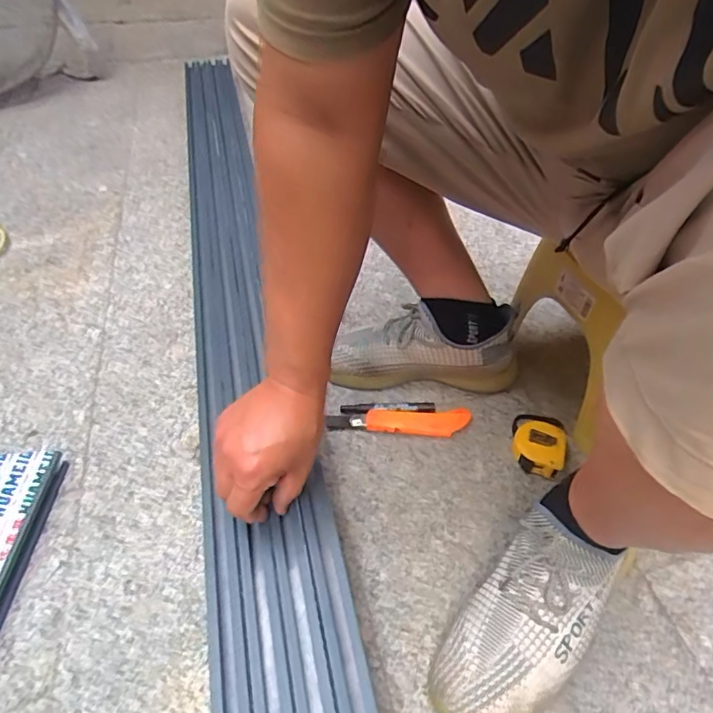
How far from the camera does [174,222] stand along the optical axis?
1.137 metres

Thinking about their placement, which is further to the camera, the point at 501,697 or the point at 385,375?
the point at 385,375

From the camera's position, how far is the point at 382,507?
619mm

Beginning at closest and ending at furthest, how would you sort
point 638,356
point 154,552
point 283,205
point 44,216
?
point 638,356 < point 283,205 < point 154,552 < point 44,216

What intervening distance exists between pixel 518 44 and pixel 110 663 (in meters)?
0.618

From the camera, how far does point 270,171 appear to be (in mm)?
426

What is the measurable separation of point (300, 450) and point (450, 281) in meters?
0.297

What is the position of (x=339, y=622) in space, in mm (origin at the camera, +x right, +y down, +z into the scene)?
(-14, 249, 486)

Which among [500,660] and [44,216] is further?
[44,216]

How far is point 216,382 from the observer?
0.708 meters

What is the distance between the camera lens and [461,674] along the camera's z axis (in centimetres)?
45.0

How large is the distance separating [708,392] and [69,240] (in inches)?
46.27

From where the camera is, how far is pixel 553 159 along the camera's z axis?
46.6cm

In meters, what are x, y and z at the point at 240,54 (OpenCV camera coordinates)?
(-0.117, -0.313, 0.569)

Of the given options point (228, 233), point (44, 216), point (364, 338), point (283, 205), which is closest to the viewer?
point (283, 205)

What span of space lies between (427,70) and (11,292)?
32.60 inches

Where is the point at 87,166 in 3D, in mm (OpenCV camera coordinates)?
(-634, -451, 1347)

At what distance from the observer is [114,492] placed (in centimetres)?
66.7

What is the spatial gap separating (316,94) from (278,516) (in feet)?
1.308

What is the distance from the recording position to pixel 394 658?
1.649 ft

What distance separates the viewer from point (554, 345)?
808 millimetres

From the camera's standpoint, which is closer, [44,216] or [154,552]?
[154,552]

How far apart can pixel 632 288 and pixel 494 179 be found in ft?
1.123
